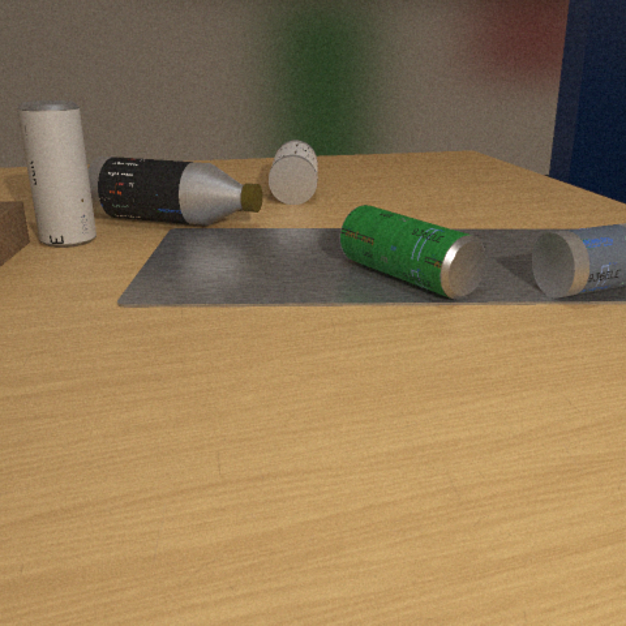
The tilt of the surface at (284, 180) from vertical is 0 degrees.
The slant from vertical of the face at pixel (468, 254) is 0 degrees.
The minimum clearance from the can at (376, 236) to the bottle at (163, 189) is 0.140 meters.
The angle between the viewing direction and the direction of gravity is 68 degrees.
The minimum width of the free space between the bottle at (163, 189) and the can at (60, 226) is 0.032 meters.
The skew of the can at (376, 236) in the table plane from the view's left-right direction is 53 degrees.
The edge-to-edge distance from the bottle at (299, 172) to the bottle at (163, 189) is 0.085 meters.
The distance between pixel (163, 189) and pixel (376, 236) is 0.263 meters.
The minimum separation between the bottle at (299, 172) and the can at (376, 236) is 0.221 meters.
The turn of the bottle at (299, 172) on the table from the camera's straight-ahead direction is 1 degree.
